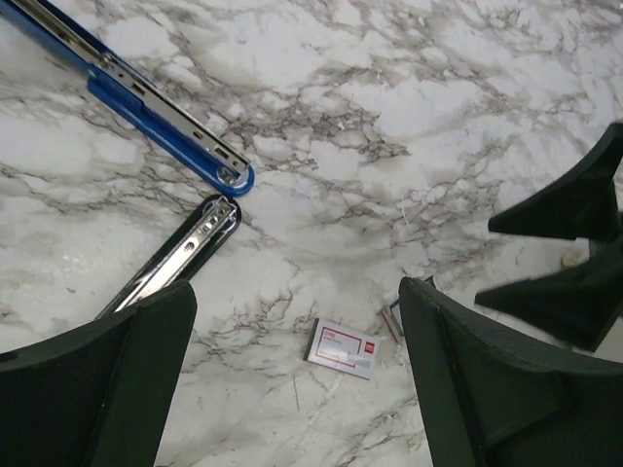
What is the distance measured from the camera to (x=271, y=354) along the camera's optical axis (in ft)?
1.097

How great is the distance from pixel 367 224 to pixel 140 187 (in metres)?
0.217

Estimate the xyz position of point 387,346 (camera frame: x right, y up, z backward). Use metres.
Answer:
(0.074, -0.110, -0.386)

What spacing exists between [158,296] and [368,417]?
305 mm

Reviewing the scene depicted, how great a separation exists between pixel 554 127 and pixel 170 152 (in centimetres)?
54.6

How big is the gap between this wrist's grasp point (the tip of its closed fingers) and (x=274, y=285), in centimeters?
20.0

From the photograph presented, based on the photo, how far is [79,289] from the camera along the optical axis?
28.1cm

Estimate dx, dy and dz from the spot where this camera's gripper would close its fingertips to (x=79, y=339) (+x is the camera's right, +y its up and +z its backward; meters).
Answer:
(-0.047, -0.004, 0.063)

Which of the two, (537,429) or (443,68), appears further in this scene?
(443,68)

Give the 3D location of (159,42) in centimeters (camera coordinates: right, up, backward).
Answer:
(-13.8, 17.4, -33.4)

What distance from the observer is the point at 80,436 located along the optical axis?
0.247 feet

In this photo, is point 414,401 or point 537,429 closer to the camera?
point 537,429

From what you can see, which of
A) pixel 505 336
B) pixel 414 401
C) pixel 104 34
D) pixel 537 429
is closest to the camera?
pixel 537 429

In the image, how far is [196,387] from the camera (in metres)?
0.305

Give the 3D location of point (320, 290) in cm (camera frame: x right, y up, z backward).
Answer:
(0.5, -4.9, -36.3)

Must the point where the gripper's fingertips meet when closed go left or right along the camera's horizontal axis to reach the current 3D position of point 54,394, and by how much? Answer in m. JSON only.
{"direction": "left", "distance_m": 0.040}

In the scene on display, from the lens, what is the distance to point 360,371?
357 mm

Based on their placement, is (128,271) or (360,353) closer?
(128,271)

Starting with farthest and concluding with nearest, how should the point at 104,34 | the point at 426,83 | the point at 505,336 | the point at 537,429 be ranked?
the point at 426,83, the point at 104,34, the point at 505,336, the point at 537,429

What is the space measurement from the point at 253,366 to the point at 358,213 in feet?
0.592

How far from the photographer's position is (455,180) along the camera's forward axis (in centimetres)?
46.1

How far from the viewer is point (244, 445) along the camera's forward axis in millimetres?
314

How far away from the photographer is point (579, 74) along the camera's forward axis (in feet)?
2.031

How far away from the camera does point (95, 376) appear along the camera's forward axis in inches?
3.17

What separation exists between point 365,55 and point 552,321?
33.2 centimetres

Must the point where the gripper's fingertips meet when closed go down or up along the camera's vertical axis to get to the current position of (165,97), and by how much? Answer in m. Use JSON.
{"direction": "up", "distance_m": 0.131}

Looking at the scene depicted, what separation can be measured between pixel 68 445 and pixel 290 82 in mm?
371
